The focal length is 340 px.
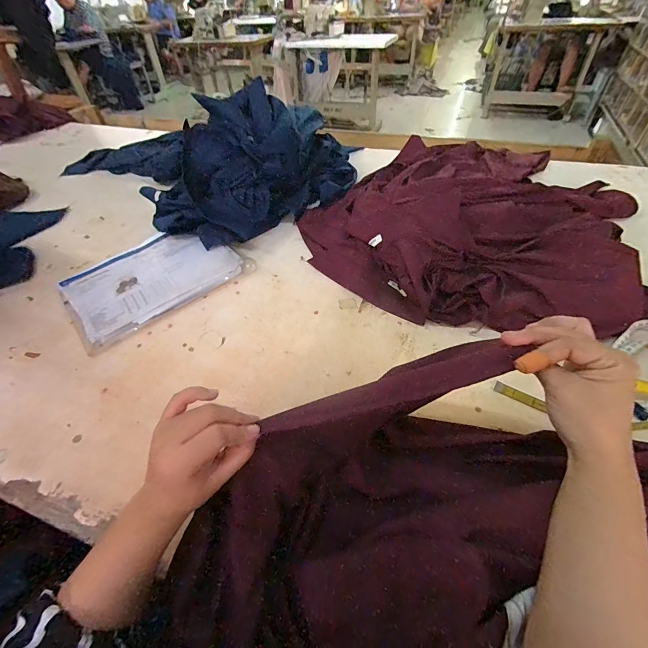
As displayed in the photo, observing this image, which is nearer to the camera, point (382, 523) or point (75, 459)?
point (382, 523)

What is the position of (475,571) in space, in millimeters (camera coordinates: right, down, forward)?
(131, 215, 292)

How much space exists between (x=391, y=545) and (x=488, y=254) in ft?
1.552

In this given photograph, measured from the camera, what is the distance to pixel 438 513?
34.0 centimetres

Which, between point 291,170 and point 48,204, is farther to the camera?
point 48,204

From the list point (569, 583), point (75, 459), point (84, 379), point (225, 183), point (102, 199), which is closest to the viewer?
point (569, 583)

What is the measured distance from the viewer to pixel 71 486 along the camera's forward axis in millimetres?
421

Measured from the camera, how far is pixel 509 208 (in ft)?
2.110

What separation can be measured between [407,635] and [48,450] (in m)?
0.481

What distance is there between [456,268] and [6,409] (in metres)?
0.744

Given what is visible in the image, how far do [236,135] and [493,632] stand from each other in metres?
0.880

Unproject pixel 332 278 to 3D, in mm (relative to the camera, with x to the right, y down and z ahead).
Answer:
(16, -91, 676)

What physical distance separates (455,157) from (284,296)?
58.2cm

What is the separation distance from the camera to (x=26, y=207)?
97.8 centimetres

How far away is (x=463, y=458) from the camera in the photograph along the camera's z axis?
0.398 m

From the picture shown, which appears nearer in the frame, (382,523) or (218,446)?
(218,446)

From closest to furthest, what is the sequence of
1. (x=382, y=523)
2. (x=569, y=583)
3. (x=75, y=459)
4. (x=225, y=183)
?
1. (x=569, y=583)
2. (x=382, y=523)
3. (x=75, y=459)
4. (x=225, y=183)

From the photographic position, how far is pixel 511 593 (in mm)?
282

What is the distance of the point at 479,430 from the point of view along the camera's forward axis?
426 millimetres

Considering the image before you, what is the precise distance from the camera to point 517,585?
0.932 feet

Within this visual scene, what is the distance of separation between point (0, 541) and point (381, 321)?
87.2cm

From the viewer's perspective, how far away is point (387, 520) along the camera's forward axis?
0.340m

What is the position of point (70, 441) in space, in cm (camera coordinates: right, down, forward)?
(-34.8, 16.1, 46.1)
